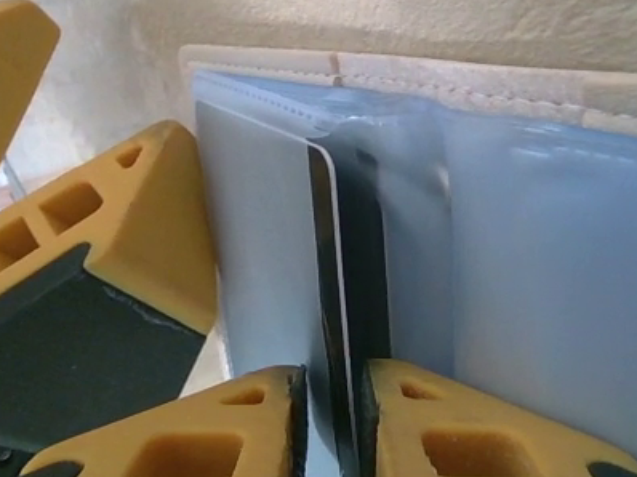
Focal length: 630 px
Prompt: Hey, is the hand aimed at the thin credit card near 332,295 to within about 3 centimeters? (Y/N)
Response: Y

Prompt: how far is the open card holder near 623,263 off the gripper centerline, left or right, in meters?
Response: It comes to 0.028 meters to the right.

